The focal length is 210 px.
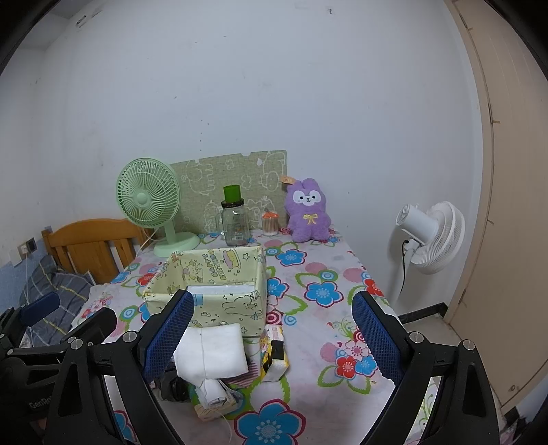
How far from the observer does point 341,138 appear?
67.6cm

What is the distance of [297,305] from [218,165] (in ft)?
1.81

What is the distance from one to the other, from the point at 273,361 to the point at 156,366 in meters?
0.20

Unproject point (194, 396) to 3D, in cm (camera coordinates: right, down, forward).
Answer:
(-9.9, 20.6, 19.6)

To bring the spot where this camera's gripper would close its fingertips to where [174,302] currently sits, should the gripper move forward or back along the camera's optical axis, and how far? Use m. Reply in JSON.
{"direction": "back", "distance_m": 0.035}

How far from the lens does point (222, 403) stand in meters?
0.19

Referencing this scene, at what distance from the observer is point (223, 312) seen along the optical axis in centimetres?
29.6

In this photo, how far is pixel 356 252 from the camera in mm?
842

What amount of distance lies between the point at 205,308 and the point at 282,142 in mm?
596

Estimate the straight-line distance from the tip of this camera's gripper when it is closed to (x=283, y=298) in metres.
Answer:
0.30

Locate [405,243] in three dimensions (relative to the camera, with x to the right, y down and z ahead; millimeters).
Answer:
(494, 33, 671)

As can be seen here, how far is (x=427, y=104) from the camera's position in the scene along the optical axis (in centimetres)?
59.9

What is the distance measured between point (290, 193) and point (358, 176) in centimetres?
28.0

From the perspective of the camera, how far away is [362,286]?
0.42 metres

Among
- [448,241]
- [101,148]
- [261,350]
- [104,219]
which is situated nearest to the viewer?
[261,350]

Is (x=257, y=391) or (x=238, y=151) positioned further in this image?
(x=238, y=151)

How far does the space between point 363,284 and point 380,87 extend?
73.5cm

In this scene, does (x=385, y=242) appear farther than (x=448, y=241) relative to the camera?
Yes

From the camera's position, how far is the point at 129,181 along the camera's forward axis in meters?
0.49

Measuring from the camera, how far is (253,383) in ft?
0.79

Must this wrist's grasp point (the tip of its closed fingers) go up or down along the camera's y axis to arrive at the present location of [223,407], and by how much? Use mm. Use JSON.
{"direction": "down", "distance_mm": 171}

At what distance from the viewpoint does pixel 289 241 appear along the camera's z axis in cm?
66.8

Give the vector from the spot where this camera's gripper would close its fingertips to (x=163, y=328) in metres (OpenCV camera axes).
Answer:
(-0.048, 0.004, -0.053)

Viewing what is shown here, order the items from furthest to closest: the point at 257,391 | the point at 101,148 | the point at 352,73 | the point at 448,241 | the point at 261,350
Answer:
the point at 101,148 > the point at 352,73 > the point at 448,241 > the point at 261,350 > the point at 257,391

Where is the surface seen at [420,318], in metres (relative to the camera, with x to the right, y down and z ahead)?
(0.976, 0.555, 1.064)

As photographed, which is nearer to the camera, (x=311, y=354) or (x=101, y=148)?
(x=311, y=354)

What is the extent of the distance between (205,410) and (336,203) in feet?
2.45
